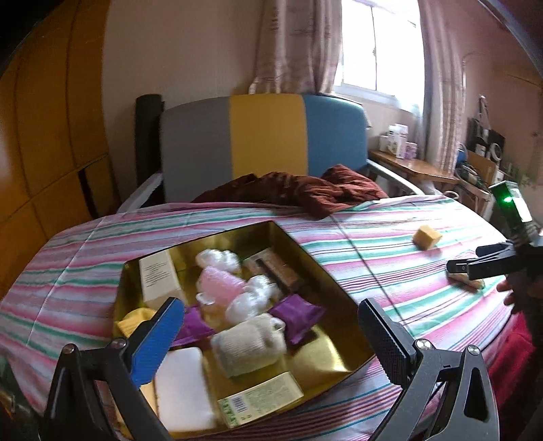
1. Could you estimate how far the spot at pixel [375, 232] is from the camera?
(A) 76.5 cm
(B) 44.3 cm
B
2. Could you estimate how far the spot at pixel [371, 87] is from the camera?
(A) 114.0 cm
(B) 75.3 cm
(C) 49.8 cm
A
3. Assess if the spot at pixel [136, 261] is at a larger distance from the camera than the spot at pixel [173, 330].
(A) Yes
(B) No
A
